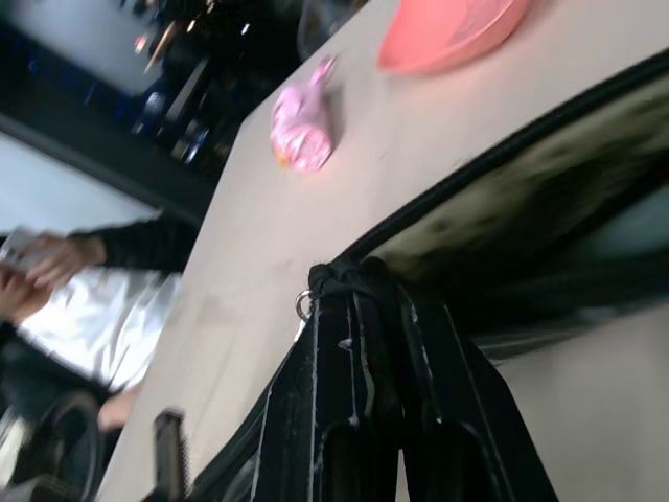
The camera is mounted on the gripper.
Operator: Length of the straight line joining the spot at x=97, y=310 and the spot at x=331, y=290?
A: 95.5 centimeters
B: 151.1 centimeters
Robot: A
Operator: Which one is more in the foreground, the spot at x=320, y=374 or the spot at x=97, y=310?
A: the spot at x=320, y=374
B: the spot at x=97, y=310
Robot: A
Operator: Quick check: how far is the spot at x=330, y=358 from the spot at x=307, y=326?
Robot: 1.0 centimeters.
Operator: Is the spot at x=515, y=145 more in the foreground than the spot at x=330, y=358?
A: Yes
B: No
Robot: B
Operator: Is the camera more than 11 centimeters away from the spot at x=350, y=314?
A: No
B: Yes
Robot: A
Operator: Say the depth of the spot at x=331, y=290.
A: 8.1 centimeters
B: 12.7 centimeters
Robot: A
